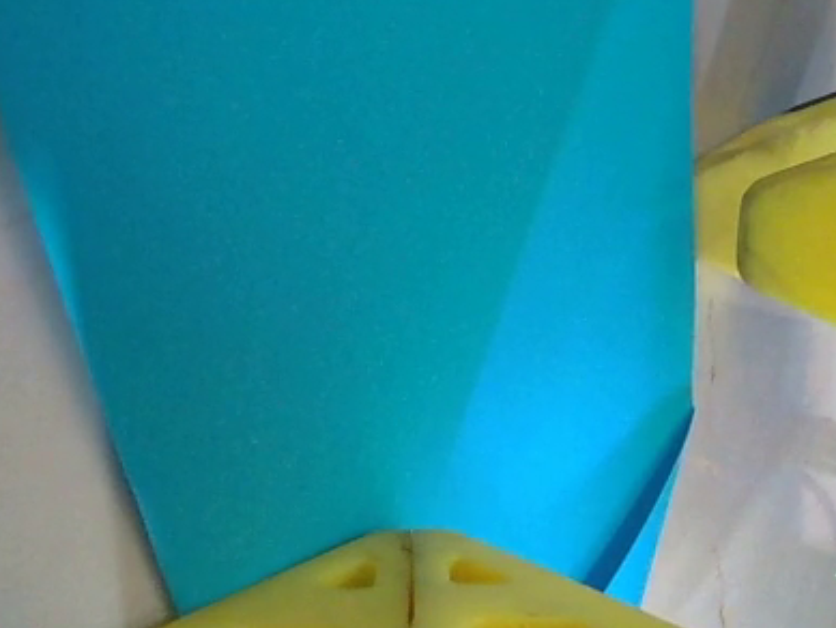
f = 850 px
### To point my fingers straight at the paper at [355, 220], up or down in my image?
Up.

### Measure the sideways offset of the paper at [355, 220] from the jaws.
Left: 0.6 cm.

